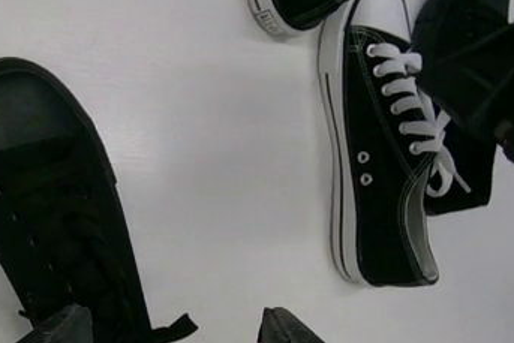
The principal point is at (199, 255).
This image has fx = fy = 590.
The all-black shoe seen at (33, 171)'s position minus the fingertip position, in camera axes x right, y down, z forward, units of millimeters: what is it?
-84, -62, 168
